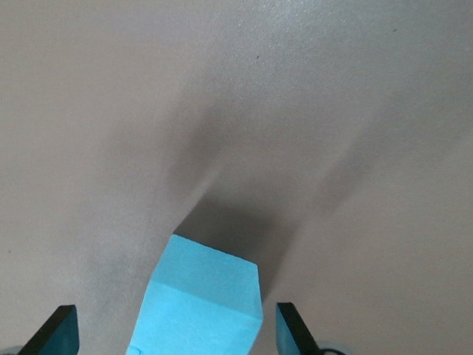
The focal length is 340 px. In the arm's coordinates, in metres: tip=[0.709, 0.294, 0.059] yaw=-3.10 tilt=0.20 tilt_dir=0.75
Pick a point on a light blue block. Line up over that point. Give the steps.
Light blue block: at (199, 321)
Spot straight below the gripper: (180, 303)
Gap right in the picture ≈ 0.010 m
Gap up in the picture ≈ -0.009 m
Picture right, in the arm's axes = (cos(yaw), sin(yaw)) = (cos(-3.10), sin(-3.10)) = (-0.999, -0.042)
Picture up, in the arm's axes = (-sin(yaw), cos(yaw)) = (0.042, -0.999)
Move = gap right · picture right + gap up · picture up = 0.010 · (-0.999, -0.042) + (-0.009) · (0.042, -0.999) = (-0.010, 0.009) m
Target = tip + move = (0.709, 0.294) + (-0.010, 0.009) = (0.699, 0.303) m
Distance to move = √((-0.010)² + 0.009²) = 0.013 m
Already lined up (within 0.02 m)? 0.013 < 0.02, so yes
